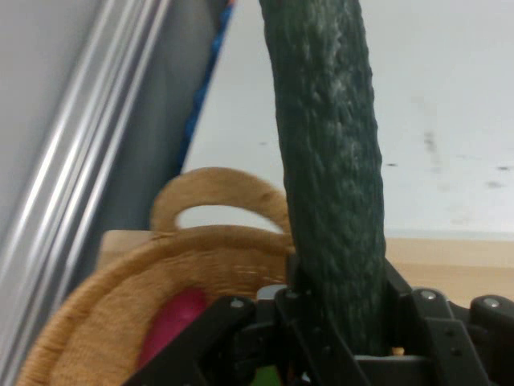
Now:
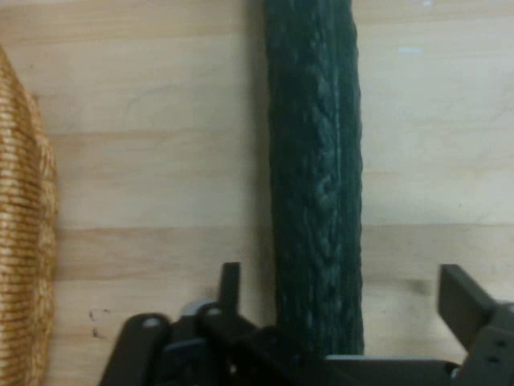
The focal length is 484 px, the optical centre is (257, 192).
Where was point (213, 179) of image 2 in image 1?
out of view
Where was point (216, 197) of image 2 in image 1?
out of view
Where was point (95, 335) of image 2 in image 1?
out of view
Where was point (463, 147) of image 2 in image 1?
out of view
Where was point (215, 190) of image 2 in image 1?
out of view
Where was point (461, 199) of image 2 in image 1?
out of view
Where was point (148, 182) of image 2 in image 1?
out of view
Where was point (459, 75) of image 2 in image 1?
out of view
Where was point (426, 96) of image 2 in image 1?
out of view
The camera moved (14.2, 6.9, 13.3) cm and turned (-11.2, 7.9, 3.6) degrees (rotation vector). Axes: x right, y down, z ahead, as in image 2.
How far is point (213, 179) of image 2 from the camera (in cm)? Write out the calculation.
In image 1: out of view, so can't triangulate
Estimated depth ≈ 20.5 cm
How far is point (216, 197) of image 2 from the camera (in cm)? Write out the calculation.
In image 1: out of view, so can't triangulate
Estimated depth ≈ 20.4 cm
